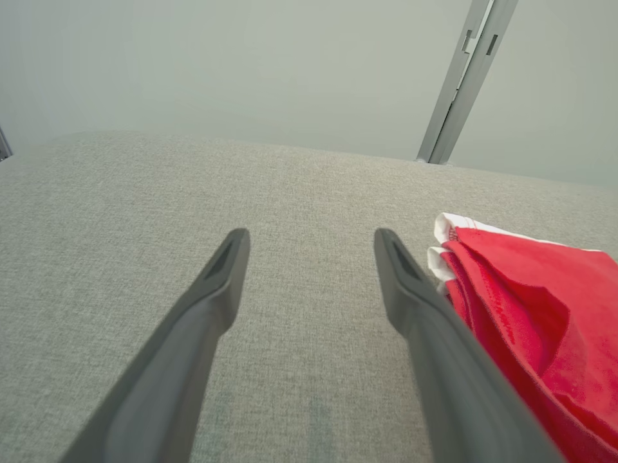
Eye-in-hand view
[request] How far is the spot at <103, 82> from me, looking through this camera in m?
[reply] 0.599
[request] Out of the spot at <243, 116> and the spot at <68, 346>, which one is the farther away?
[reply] spot at <243, 116>
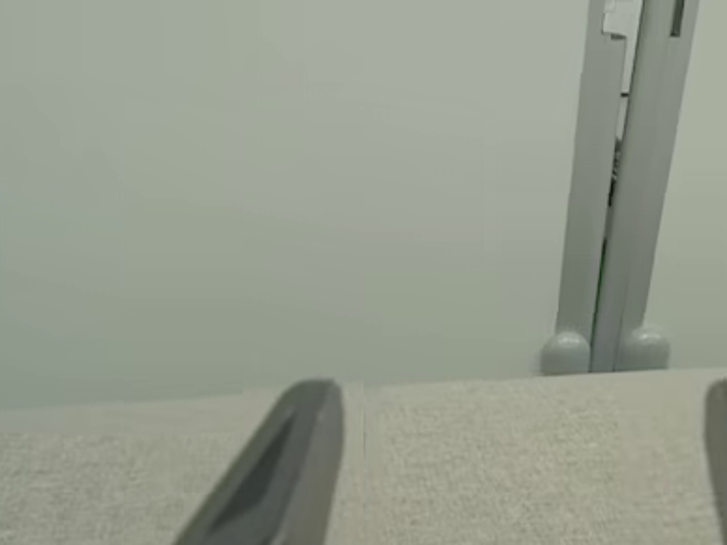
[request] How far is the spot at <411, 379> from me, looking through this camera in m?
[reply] 0.698
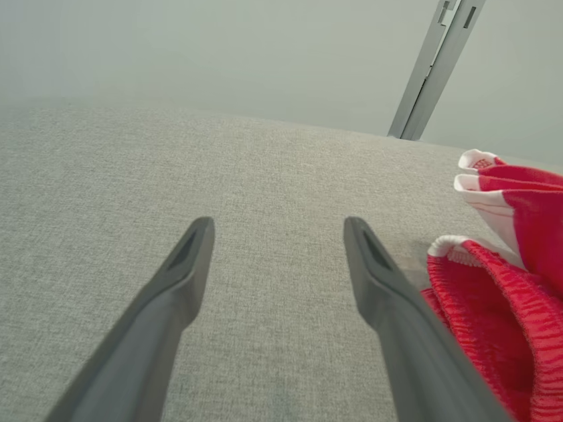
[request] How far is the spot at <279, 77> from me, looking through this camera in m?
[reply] 0.635
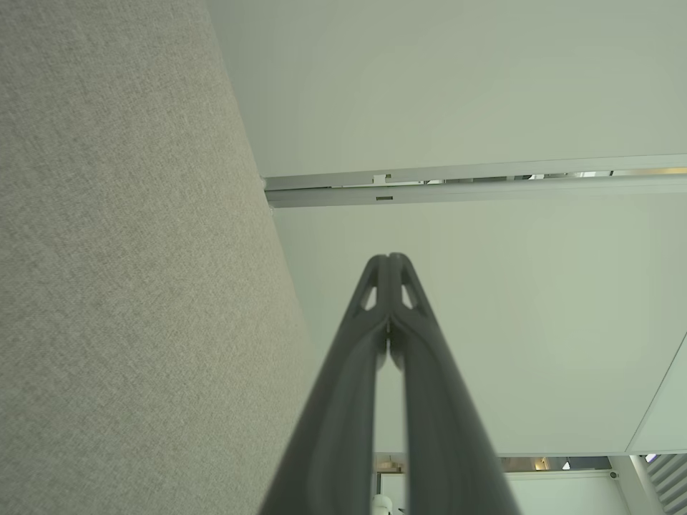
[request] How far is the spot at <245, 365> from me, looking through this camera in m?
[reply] 0.350
